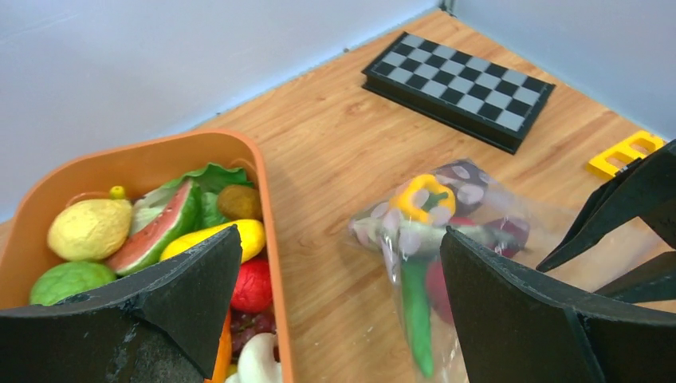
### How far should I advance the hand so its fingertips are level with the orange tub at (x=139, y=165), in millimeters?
219 millimeters ahead.

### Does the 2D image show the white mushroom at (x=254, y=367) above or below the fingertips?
In the 2D image, the white mushroom at (x=254, y=367) is below the fingertips.

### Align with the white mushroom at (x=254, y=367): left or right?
That's left.

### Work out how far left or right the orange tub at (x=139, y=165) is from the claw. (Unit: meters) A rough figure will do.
Should be 0.26 meters to the left.

